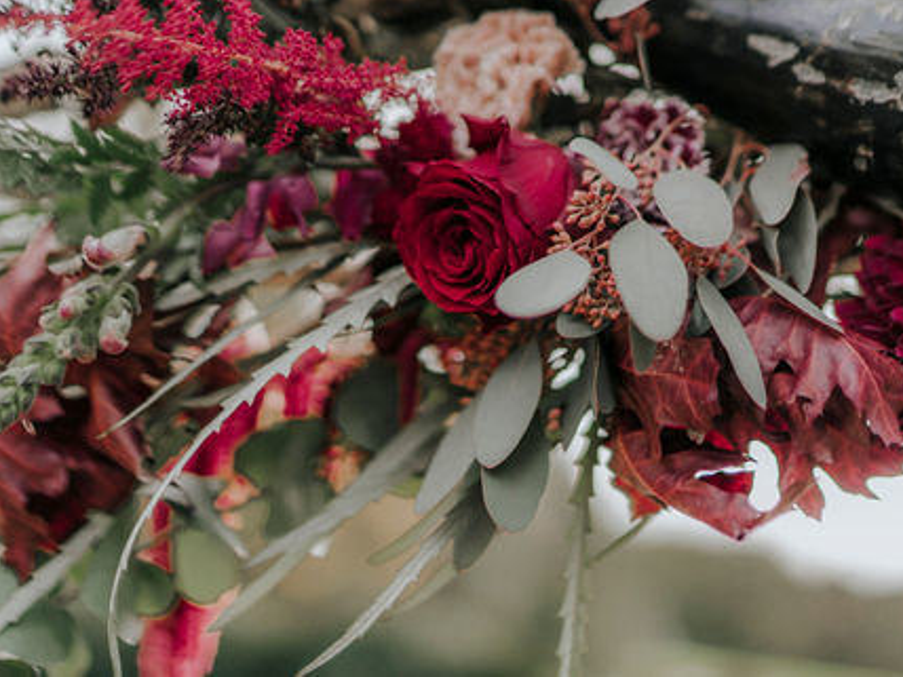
> Estimate the distance from the camera to the surface at (807, 332).
From the lens, the surface at (807, 332) is about 0.289 m away.
> Estimate the distance from the camera to the surface at (404, 351).
From the lens, the surface at (404, 351) is about 0.362 m away.
> Estimate the distance from the camera to the surface at (802, 477).
From the lens, the surface at (802, 477) is about 0.291 m away.
> Estimate the distance from the camera to the green leaf at (340, 509).
From the lens, the green leaf at (340, 509) is about 0.315 m away.
> Estimate the distance from the camera to the red astilbe plume at (228, 68).
From the lens, the red astilbe plume at (228, 68) is about 0.291 m away.
> Estimate the distance from the camera to the surface at (777, 70).
From the lens, the surface at (777, 70) is about 0.329 m away.
